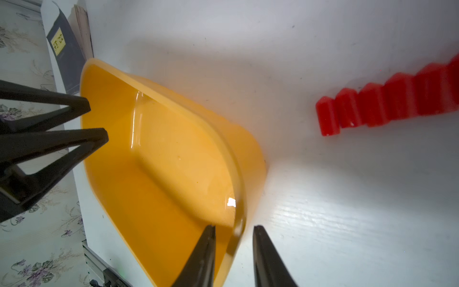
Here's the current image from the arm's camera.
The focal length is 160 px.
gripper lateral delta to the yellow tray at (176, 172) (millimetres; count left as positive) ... 72
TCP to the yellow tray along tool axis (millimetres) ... 109
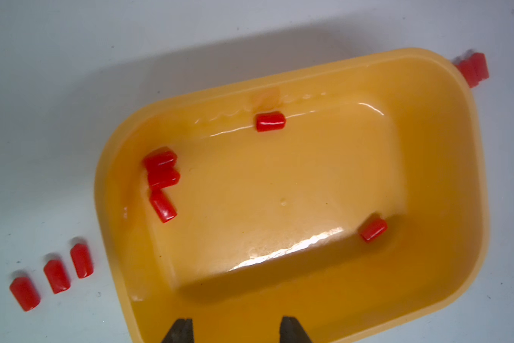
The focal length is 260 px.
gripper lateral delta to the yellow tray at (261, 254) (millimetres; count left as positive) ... -19
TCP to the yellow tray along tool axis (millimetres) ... 108
